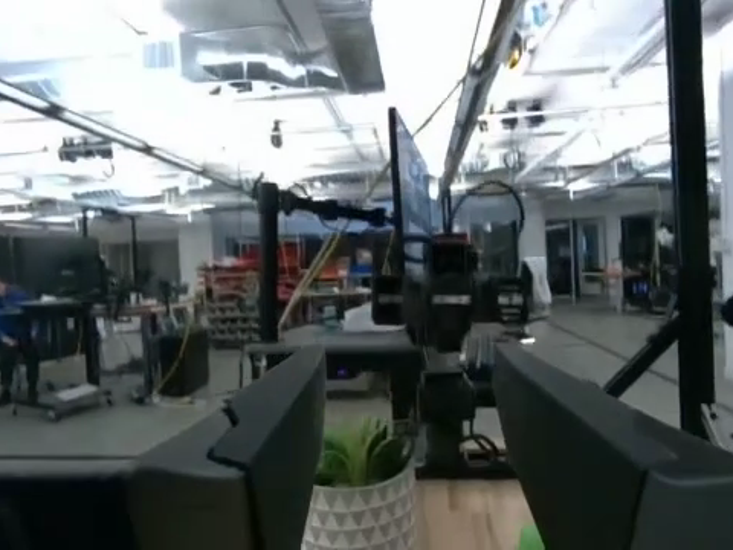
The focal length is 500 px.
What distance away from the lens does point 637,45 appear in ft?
11.361

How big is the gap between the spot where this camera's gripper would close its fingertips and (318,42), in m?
3.639

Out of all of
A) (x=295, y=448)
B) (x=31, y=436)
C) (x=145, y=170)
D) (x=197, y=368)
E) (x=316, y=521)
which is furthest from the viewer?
(x=145, y=170)

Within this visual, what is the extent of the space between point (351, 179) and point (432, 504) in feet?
13.722

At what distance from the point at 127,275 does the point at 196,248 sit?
2.184ft

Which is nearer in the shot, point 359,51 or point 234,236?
point 359,51

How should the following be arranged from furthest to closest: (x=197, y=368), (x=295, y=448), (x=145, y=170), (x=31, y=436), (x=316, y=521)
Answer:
1. (x=145, y=170)
2. (x=197, y=368)
3. (x=31, y=436)
4. (x=316, y=521)
5. (x=295, y=448)

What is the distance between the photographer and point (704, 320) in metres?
0.673

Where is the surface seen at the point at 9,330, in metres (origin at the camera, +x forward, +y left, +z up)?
(3.752, 2.735, -0.428)

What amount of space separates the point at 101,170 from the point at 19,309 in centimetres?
149.4

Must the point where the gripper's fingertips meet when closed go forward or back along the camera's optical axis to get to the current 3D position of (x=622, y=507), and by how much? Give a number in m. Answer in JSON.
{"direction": "back", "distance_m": 0.048}

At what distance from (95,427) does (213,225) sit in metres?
2.191

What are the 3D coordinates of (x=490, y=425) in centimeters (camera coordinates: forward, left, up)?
(76.0, -19.2, -23.2)

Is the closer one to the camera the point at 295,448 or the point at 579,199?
the point at 295,448

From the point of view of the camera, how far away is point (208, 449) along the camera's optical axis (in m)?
0.061

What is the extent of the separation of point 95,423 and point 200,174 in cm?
246.3

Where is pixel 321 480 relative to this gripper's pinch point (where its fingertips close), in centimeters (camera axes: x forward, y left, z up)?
(37.8, 5.5, -18.4)

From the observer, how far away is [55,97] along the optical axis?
3.838 metres

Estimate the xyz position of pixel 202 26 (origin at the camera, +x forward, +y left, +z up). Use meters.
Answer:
(3.196, 1.063, 1.606)

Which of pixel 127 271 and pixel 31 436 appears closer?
pixel 31 436

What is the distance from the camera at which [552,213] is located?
15.107 ft

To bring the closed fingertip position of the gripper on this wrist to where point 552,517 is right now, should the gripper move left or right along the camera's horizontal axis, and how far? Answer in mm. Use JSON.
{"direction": "right", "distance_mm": 20}

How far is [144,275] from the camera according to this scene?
457.8cm

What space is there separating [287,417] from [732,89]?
3.593 meters

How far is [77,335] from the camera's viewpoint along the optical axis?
3.982 m

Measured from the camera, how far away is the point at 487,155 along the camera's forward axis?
4566mm

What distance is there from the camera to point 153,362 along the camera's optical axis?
12.266ft
